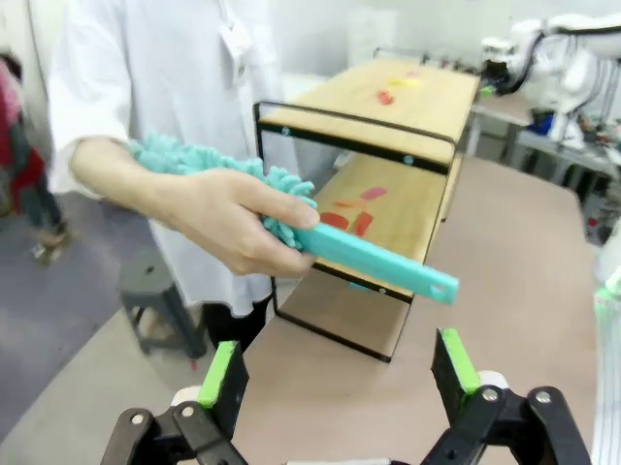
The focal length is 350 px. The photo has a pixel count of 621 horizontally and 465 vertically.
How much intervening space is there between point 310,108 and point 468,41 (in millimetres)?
3160

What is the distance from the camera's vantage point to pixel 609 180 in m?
1.57

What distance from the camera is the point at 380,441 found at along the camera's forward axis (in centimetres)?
42.4

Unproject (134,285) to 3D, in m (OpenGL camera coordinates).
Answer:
(-0.682, -0.175, -1.206)

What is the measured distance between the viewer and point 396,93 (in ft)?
1.39

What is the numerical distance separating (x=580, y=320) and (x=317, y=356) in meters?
0.53

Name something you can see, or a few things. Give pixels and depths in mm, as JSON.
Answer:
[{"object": "duster", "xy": [374, 261], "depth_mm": 257}]

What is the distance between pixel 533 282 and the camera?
63.7cm

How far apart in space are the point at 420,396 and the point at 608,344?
633mm

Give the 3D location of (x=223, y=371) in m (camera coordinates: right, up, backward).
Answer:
(-0.033, -0.049, -0.120)

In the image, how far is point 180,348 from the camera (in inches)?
56.48

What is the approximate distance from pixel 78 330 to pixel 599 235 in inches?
136.00

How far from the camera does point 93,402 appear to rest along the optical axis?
122.5 cm

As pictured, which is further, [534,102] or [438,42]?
[438,42]

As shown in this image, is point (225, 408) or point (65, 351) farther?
point (65, 351)

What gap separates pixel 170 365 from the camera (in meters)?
1.41

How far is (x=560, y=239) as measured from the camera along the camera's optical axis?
2.428 feet
